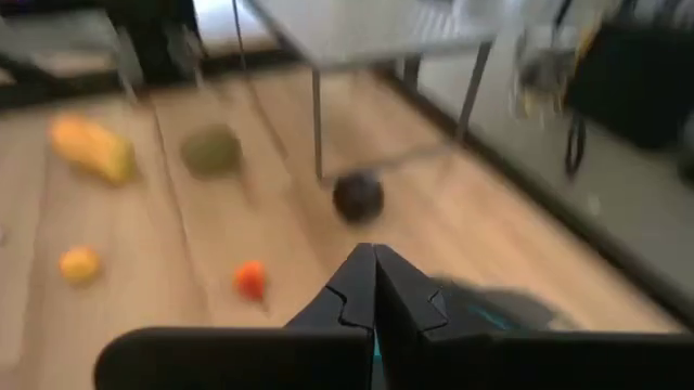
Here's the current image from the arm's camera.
[request] How much jaw opening does the black ball at (358, 193) require?
(1) 10.6 centimeters
(2) 2.7 centimeters
(3) 5.4 centimeters
[reply] (3) 5.4 centimeters
[request] Find the depth of the black ball at (358, 193).
(1) 36.8 centimeters
(2) 51.8 centimeters
[reply] (1) 36.8 centimeters
